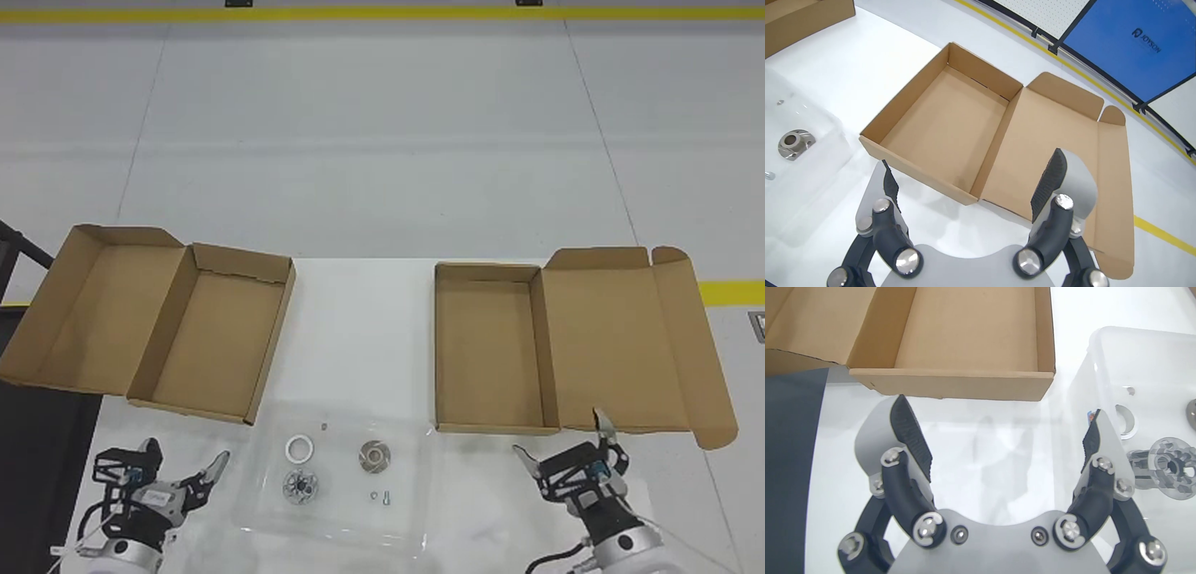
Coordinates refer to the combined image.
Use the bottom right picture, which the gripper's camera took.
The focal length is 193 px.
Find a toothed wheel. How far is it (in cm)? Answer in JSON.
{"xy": [1171, 468], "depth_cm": 16.9}
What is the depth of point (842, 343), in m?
0.21
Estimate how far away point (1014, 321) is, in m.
0.29
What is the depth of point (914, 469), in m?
0.09
